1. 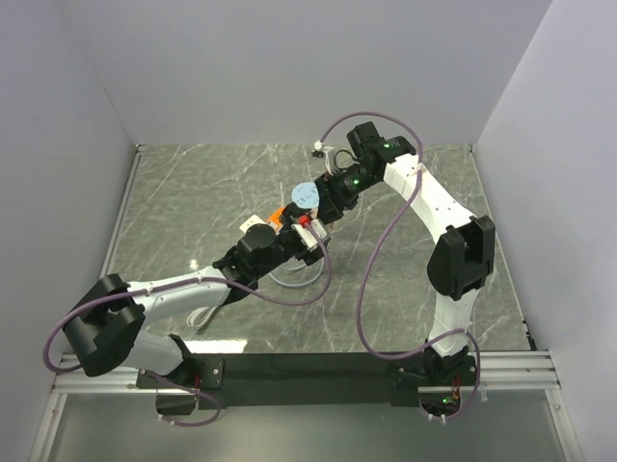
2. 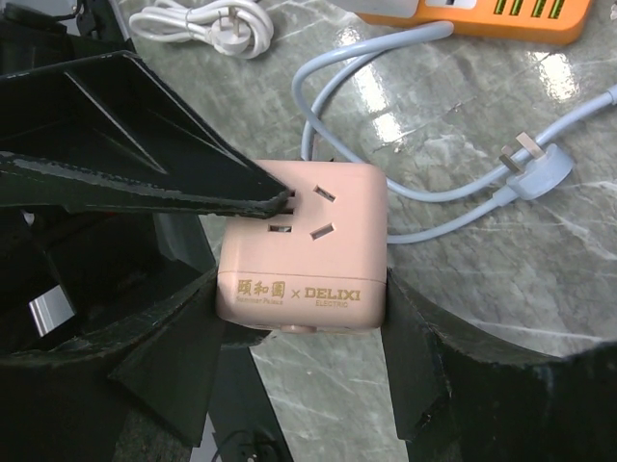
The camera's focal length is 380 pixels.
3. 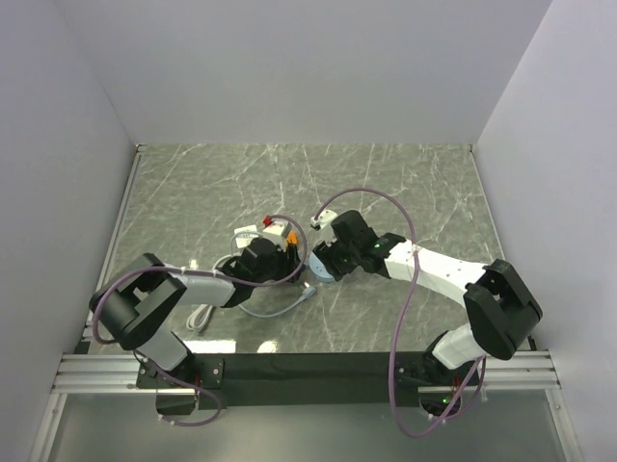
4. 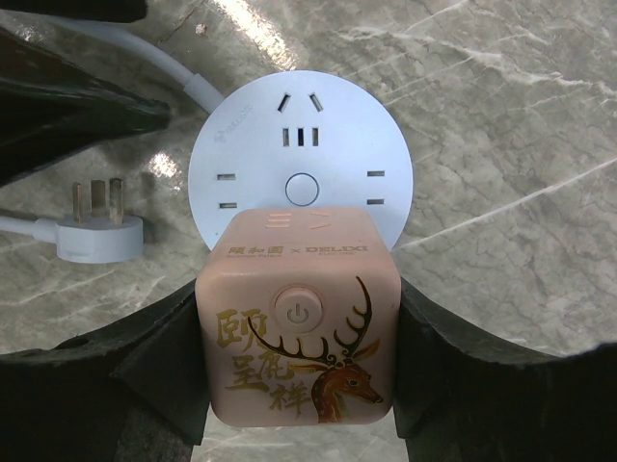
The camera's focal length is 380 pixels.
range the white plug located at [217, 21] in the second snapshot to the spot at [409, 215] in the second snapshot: 247 millimetres
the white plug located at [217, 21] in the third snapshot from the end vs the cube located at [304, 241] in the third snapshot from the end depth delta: 221 millimetres
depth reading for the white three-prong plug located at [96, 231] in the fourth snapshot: 162 millimetres
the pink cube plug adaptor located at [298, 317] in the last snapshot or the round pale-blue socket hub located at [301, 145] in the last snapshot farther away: The round pale-blue socket hub
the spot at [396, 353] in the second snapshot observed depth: 112 millimetres
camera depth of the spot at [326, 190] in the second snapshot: 129 millimetres
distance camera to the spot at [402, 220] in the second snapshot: 321 millimetres
